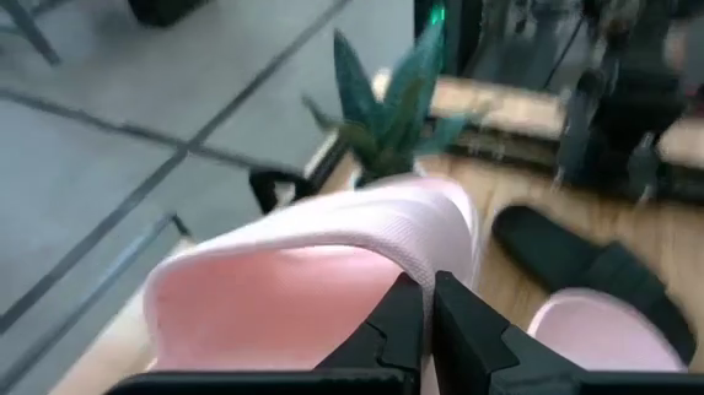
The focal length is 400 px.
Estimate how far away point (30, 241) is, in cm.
173.0
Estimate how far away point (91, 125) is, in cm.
227.0
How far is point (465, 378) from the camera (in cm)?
7.1
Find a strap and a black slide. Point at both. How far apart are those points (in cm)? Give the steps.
Strap: at (616, 275), depth ≈ 40.0 cm
Black slide: at (569, 263), depth ≈ 44.7 cm
Offset across the image ≈ 2.9 cm
Depth offset = 44.7 - 40.0 = 4.7 cm
Total distance = √(offset across the image² + depth offset²) = √(2.9² + 4.7²) = 5.5 cm
